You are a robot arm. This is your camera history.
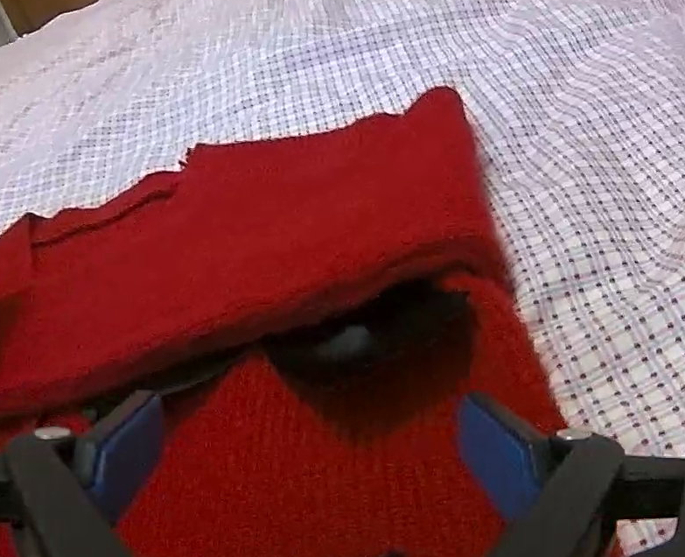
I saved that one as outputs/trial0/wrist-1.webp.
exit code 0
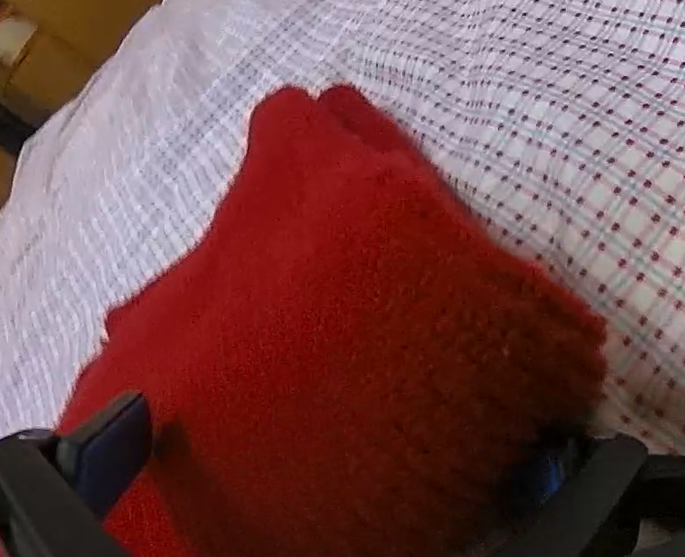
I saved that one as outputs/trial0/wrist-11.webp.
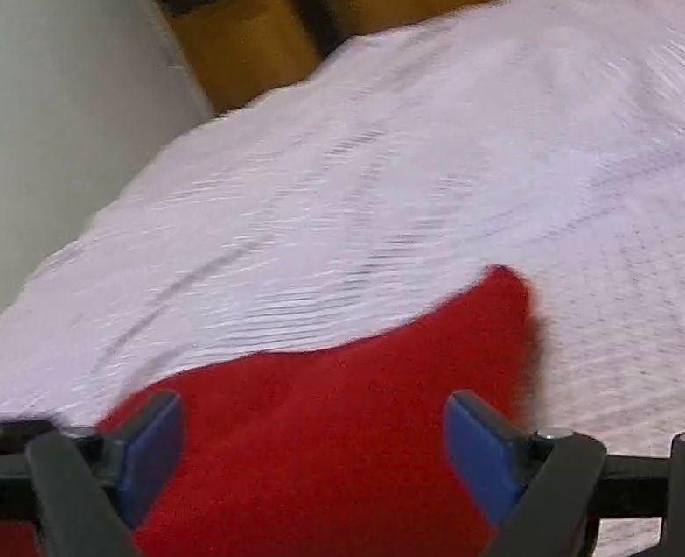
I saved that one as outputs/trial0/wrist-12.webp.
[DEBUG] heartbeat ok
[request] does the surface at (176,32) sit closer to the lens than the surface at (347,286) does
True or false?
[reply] False.
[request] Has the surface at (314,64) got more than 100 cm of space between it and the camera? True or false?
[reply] True.
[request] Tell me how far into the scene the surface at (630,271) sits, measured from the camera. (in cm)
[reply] Around 35.4 cm.
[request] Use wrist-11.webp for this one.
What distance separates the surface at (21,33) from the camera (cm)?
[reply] Around 234.3 cm.
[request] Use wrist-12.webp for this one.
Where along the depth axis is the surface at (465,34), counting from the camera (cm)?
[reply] Around 111.6 cm.
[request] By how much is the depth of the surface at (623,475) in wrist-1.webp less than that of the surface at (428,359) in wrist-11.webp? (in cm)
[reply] 2.7 cm.
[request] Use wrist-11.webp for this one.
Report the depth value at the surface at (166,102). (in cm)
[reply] Around 48.3 cm.
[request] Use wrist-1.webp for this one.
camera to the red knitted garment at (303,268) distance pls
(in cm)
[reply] Around 25.9 cm.
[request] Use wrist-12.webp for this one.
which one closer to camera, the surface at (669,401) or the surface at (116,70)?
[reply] The surface at (669,401).
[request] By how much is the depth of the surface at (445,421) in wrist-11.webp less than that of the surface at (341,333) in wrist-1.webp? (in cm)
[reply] 12.7 cm.
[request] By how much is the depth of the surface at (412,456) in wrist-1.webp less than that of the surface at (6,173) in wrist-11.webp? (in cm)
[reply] 249.4 cm.
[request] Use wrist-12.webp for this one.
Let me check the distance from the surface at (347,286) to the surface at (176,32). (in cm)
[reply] Around 312.0 cm.
